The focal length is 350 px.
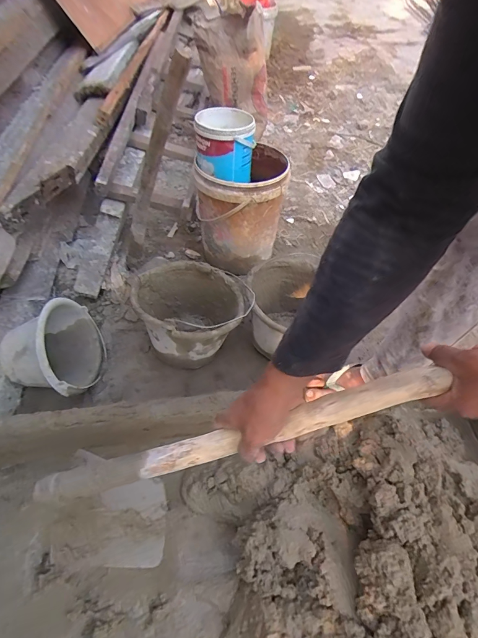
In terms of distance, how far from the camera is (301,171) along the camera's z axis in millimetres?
1764

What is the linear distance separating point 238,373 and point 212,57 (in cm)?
144.8

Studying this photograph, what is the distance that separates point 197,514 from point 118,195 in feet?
3.60

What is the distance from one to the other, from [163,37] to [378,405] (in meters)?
2.74

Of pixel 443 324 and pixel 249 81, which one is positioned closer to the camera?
pixel 443 324

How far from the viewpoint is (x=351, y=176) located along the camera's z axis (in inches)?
67.91

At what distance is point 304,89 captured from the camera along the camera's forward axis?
247.7 centimetres

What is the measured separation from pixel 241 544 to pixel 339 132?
2.10 meters

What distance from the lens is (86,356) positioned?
104.7cm

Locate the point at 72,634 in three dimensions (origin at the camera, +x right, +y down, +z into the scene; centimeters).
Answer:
(-33.5, 63.3, 70.3)

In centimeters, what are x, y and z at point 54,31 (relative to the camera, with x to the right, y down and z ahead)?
(-89.7, -139.3, 170.1)

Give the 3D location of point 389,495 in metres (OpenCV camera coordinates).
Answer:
(0.288, 0.338, 0.672)

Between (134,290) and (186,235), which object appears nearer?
(134,290)

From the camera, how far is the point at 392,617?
0.59 meters

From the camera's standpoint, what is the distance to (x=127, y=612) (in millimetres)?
720

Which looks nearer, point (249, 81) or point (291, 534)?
point (291, 534)

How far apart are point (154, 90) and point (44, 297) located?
4.049ft

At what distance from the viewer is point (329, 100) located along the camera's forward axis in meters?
2.31

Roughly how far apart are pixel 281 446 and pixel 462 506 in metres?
0.53

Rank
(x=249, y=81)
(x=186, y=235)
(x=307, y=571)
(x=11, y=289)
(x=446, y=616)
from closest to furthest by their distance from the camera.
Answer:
1. (x=446, y=616)
2. (x=307, y=571)
3. (x=11, y=289)
4. (x=186, y=235)
5. (x=249, y=81)

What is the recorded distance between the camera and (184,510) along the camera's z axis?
828mm

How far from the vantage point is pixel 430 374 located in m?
0.40

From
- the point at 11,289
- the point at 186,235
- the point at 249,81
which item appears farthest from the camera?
the point at 249,81
